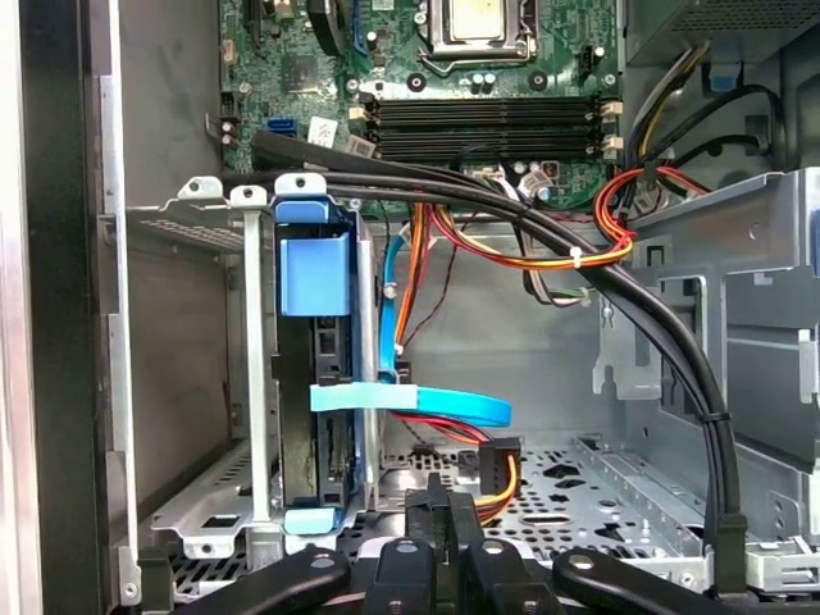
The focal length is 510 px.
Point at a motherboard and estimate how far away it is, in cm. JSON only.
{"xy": [477, 86], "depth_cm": 31.0}
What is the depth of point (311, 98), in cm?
31.1
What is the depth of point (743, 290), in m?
0.20
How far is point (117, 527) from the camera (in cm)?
16.3
